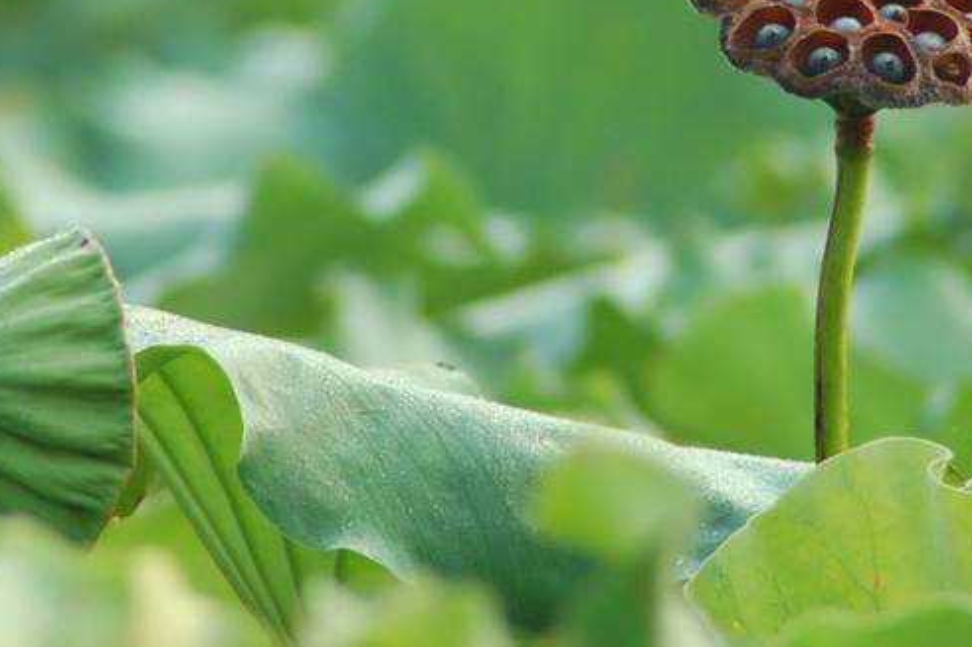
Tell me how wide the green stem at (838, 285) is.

approx. 8mm

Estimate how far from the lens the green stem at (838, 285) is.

approx. 1015mm

